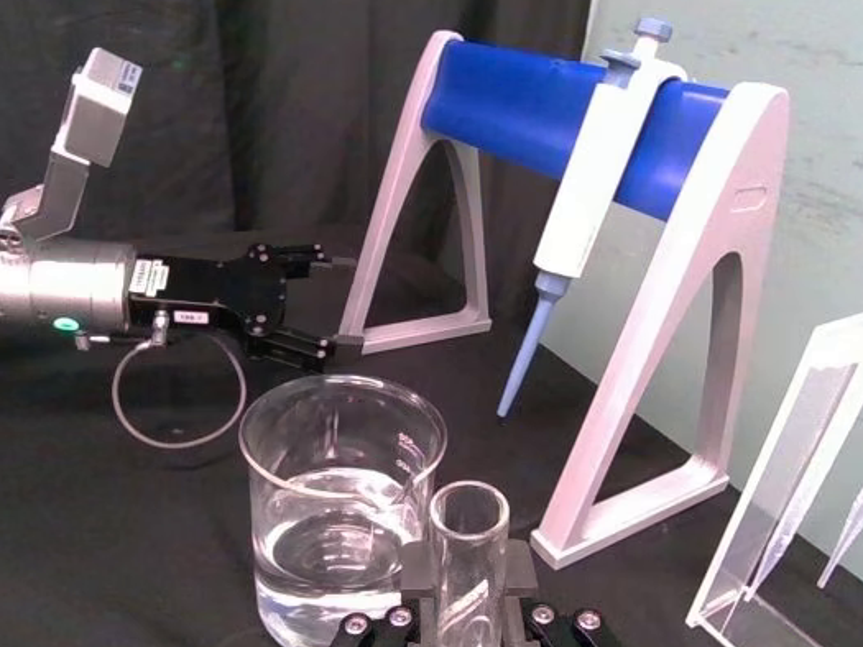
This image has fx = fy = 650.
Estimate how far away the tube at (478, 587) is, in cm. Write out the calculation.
Real span ≈ 1.4 cm
Edge pixels: (438, 587), (503, 587)
Span in the image = 503 - 438 = 65 px
Depth = focal length × real span / span in the image = 650 × 1.4 / 65 = 14.0 cm
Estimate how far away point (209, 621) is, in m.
0.340
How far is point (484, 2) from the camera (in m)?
0.845
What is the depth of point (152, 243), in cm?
80.2
